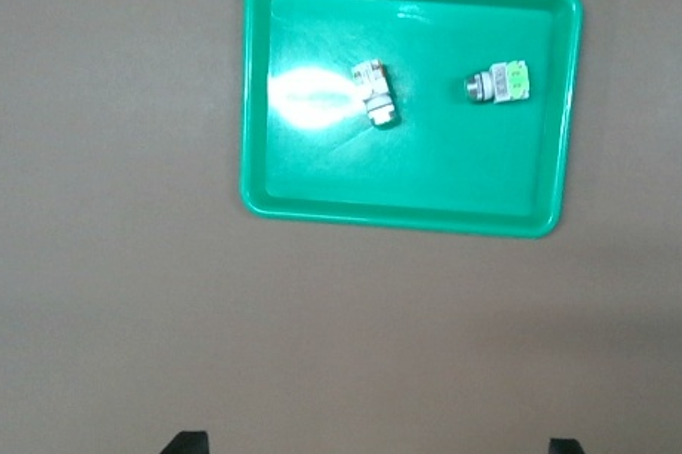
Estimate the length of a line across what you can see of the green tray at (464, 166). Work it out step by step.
True size ≈ 33.6 cm
Edges: (243, 91), (570, 112)
Size in pixels = √((570 - 243)² + (112 - 91)²) = 328 px
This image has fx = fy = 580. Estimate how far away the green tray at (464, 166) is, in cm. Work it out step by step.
Distance = focal length · true size / size in pixels = 580 · 33.6 / 328 = 59.4 cm
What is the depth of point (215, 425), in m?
0.676
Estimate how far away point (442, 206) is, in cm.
62.6
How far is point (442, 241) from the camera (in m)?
0.630
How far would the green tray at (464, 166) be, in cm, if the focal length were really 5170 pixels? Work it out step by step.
Distance = focal length · true size / size in pixels = 5170 · 33.6 / 328 = 529.6 cm
